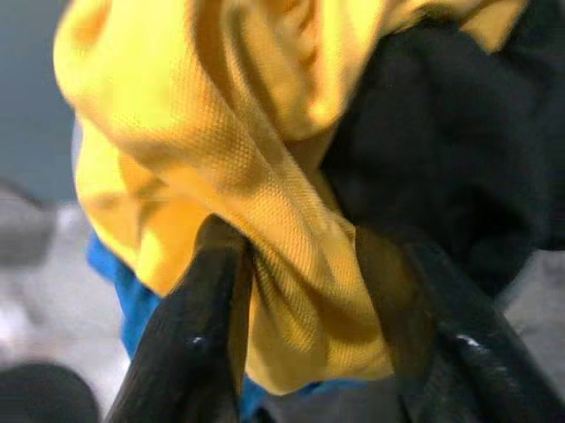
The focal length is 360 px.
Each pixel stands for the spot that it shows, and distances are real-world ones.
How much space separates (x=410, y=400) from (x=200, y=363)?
4.4 centimetres

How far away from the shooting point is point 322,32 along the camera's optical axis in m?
0.112

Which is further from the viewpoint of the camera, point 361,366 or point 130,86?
point 361,366

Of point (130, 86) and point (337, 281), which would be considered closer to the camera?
point (130, 86)

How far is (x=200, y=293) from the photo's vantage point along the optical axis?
64 millimetres

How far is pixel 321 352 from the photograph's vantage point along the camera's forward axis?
0.329ft

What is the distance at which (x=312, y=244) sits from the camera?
3.38 inches

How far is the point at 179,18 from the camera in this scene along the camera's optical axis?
63 mm

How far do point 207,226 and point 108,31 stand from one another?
0.155ft

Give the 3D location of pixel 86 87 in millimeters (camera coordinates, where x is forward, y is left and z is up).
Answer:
(74, 42, 27)

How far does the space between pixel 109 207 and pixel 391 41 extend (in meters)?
0.126

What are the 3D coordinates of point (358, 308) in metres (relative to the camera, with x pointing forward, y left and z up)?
(0.096, -0.020, -0.025)

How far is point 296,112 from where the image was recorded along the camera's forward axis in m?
0.099

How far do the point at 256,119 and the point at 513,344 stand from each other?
6.4 cm

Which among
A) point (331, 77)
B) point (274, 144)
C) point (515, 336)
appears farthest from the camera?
point (331, 77)

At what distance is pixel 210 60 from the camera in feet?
0.224

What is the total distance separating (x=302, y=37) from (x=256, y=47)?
3.4 cm

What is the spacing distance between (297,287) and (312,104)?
56 mm

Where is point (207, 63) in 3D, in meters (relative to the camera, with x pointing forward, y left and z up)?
(0.068, 0.015, 0.030)

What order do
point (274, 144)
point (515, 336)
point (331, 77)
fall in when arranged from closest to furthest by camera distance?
point (515, 336)
point (274, 144)
point (331, 77)

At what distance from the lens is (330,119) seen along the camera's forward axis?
0.116m

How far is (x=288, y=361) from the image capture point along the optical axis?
0.335 feet

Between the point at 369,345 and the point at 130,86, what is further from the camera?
the point at 369,345
